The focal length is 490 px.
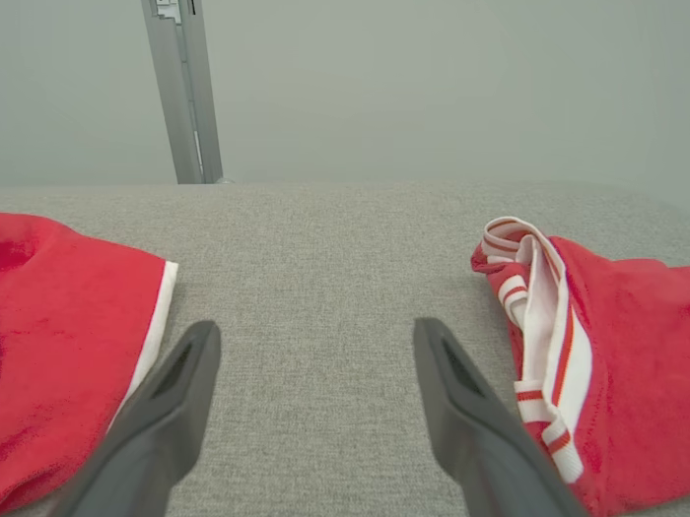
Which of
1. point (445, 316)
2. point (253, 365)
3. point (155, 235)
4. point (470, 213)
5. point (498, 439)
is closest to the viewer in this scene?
point (498, 439)

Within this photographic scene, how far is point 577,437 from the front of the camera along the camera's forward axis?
0.594 feet

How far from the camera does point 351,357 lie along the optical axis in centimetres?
23.7

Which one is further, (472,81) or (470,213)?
(472,81)

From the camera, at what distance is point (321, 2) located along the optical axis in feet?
2.117

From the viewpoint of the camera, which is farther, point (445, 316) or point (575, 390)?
point (445, 316)

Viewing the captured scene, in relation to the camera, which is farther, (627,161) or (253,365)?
(627,161)

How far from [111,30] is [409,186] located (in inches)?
18.74

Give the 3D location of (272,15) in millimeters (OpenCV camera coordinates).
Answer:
(-96, -318, 649)

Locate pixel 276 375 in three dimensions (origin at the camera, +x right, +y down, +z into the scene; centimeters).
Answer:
(-3.3, 5.6, 22.5)

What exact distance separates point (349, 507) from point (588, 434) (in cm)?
9.2

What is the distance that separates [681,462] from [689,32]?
27.78 inches

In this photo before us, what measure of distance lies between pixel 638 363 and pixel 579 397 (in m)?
0.039

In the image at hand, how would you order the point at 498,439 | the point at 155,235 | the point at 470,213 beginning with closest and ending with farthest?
the point at 498,439 < the point at 155,235 < the point at 470,213

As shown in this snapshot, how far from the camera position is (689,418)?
19.1cm

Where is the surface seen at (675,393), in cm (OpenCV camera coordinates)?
(13.0, 5.3, 19.8)

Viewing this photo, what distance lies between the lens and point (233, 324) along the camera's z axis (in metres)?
0.253

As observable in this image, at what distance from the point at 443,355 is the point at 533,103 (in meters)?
0.716

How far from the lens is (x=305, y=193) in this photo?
16.43 inches

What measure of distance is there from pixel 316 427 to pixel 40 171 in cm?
72.9

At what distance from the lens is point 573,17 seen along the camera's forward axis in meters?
0.669

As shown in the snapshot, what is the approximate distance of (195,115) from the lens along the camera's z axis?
0.709 m

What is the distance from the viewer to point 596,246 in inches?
13.84
